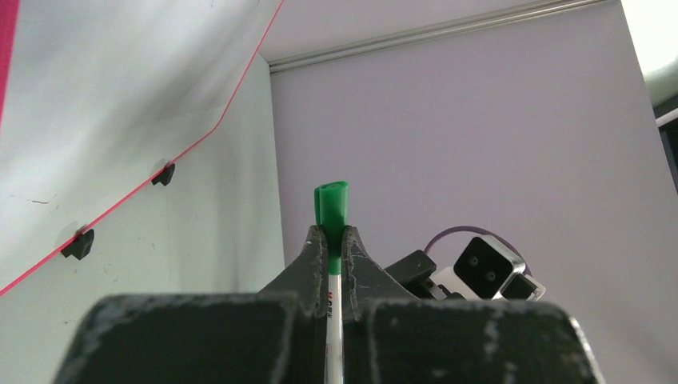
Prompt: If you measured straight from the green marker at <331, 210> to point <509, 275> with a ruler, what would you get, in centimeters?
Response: approximately 19.7 centimeters

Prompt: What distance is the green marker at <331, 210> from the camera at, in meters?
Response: approximately 0.138 meters

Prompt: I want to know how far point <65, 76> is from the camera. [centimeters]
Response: approximately 18.0 centimeters

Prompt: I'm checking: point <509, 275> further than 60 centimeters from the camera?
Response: no

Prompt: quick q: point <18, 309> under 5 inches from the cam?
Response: no

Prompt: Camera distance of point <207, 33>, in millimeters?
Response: approximately 314 millimeters

